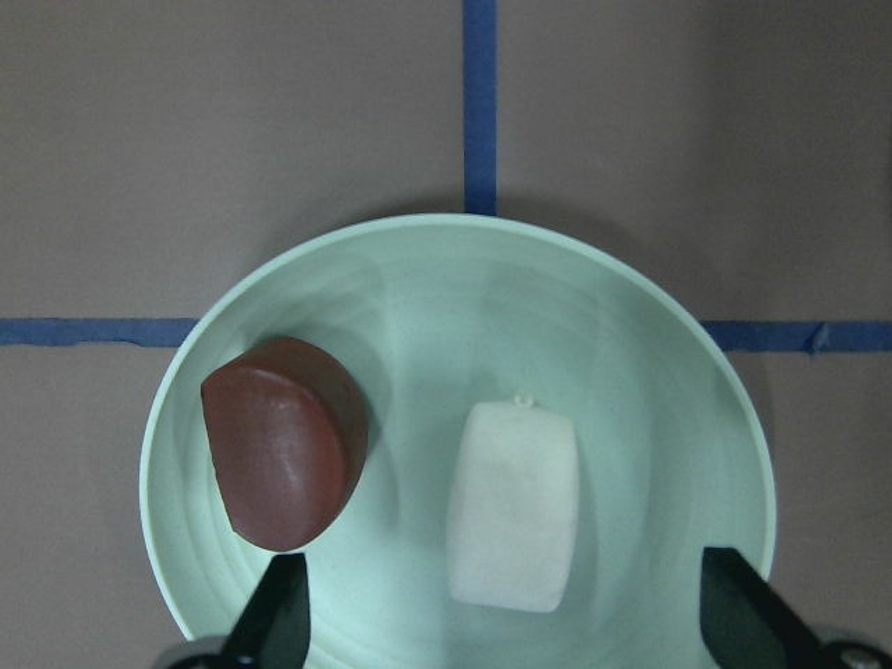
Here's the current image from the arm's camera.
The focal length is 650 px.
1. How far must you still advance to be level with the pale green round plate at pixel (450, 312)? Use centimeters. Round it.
5 cm
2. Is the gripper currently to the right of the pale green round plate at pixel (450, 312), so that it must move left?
yep
